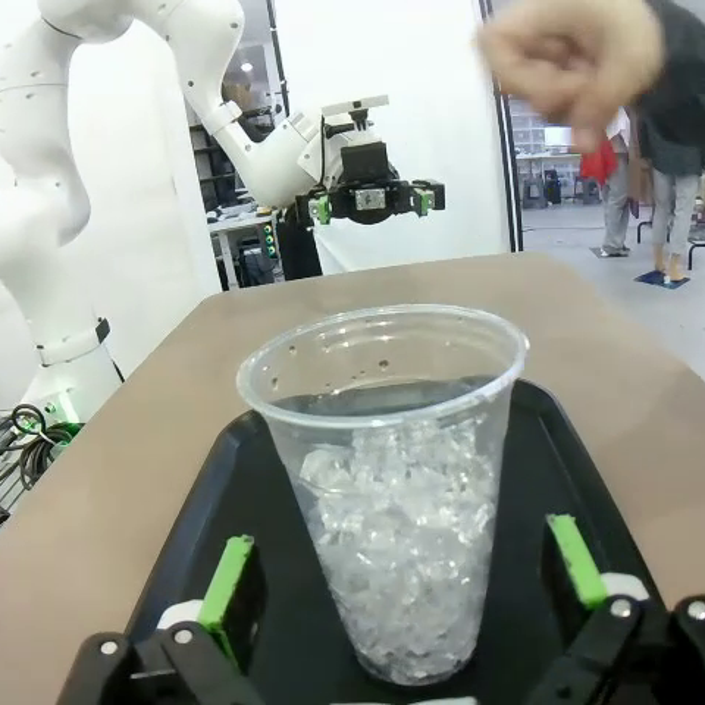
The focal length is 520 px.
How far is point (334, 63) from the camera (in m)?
1.888
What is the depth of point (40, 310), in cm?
63.1
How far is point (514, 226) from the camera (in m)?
2.214
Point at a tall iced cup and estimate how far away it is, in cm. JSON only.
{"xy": [423, 441], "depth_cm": 13.7}
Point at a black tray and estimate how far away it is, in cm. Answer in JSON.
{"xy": [306, 664], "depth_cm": 22.3}
